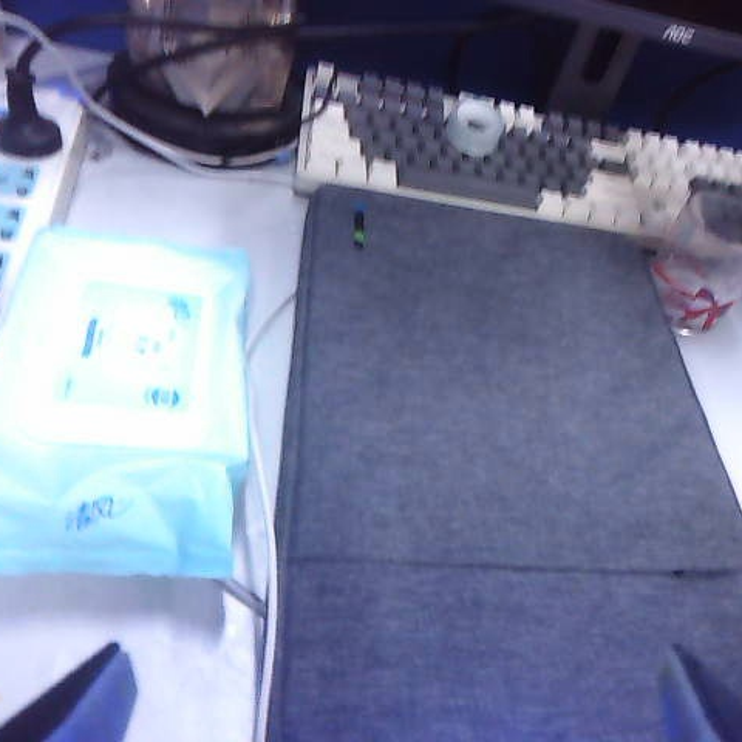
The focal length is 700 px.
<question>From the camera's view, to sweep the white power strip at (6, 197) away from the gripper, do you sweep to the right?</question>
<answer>no</answer>
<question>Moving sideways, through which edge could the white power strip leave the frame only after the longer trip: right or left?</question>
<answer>right</answer>
